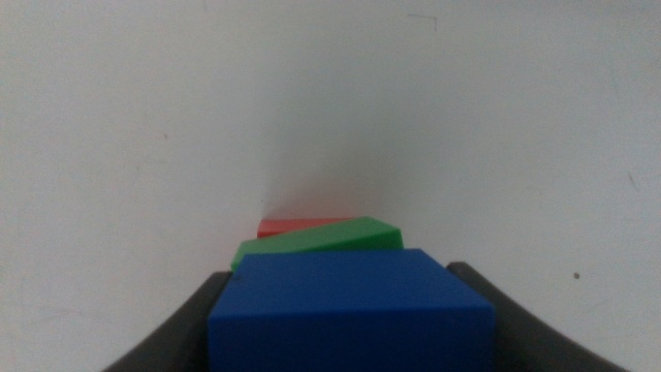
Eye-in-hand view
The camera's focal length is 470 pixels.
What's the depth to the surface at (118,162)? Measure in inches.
8.5 inches, roughly.
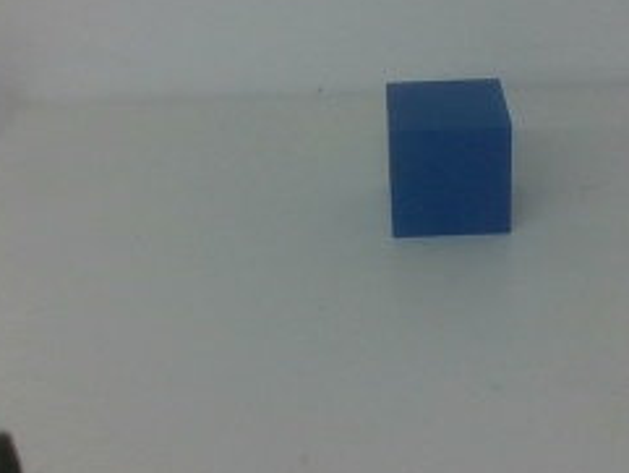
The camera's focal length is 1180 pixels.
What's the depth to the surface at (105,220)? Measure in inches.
21.4 inches, roughly.
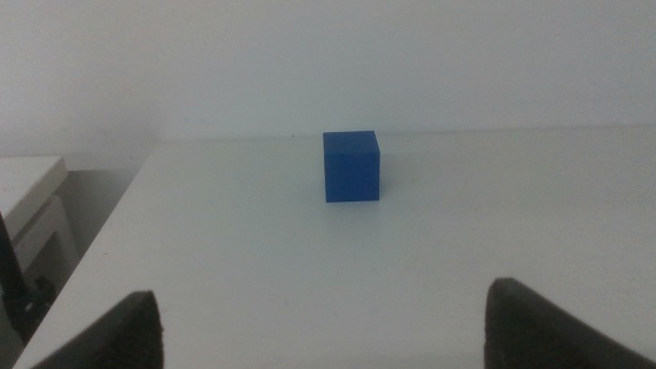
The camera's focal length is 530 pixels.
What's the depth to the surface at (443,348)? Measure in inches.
13.2 inches, roughly.
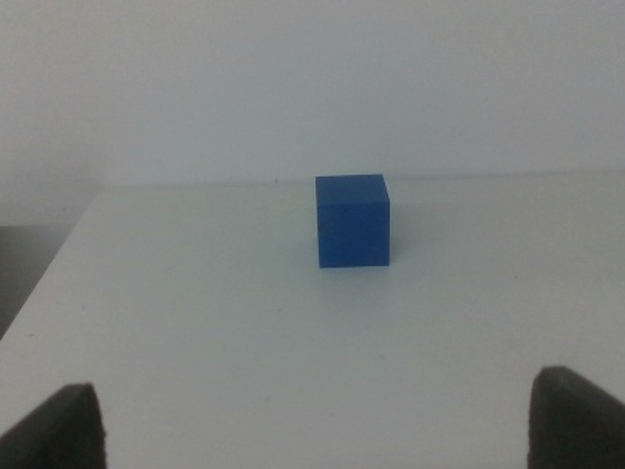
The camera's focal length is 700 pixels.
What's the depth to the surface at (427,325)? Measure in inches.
17.1 inches, roughly.
